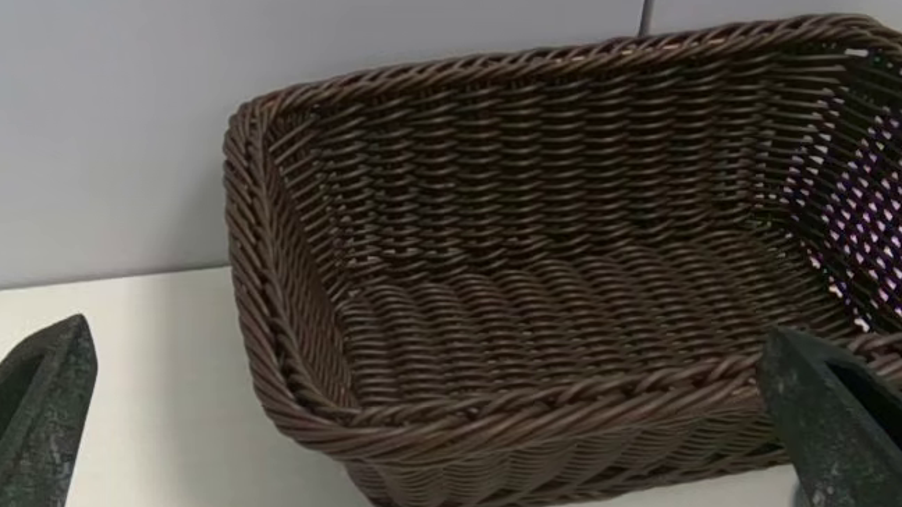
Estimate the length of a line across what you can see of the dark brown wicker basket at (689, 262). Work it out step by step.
Physical span ≈ 19.0 cm
Edges: (665, 36), (729, 474)
Span in pixels = √((729 − 665)² + (474 − 36)²) = 443 px
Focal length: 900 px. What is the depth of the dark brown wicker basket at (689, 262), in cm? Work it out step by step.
Depth = focal length × physical span ÷ span in pixels = 900 × 19.0 ÷ 443 = 38.6 cm
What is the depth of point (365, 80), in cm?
38.1
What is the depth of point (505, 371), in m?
0.386
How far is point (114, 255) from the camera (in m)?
0.462
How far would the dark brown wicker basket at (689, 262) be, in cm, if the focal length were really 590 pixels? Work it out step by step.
Depth = focal length × physical span ÷ span in pixels = 590 × 19.0 ÷ 443 = 25.3 cm
